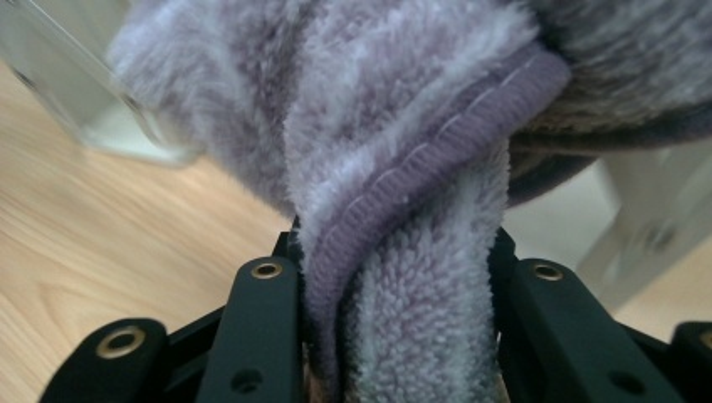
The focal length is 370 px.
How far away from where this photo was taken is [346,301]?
69 mm

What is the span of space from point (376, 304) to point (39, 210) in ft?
0.75

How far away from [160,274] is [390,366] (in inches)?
5.78

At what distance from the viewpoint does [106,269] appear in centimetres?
17.7

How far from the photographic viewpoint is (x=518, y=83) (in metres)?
0.06

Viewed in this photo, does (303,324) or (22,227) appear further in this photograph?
(22,227)

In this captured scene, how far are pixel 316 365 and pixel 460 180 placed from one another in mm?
45

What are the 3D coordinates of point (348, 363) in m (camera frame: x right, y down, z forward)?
(-0.001, 0.031, 0.069)

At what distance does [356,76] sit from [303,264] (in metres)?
0.04

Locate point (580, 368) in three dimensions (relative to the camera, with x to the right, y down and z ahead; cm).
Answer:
(3.0, 2.2, 4.8)

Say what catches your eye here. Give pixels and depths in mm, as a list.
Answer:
- towel [420,277]: 65 mm

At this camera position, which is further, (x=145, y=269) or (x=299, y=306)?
(x=145, y=269)

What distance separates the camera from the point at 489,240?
0.234 ft

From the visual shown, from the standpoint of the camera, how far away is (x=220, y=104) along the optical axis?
0.08 metres

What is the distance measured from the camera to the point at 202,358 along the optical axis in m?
0.07

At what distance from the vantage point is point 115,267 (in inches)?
6.97

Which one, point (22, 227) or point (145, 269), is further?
point (22, 227)

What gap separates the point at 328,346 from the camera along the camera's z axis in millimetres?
69
